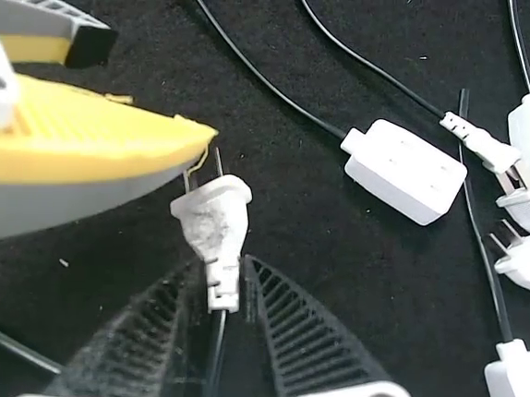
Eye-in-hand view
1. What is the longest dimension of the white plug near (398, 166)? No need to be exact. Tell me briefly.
The physical length of the white plug near (398, 166) comes to roughly 2 in.
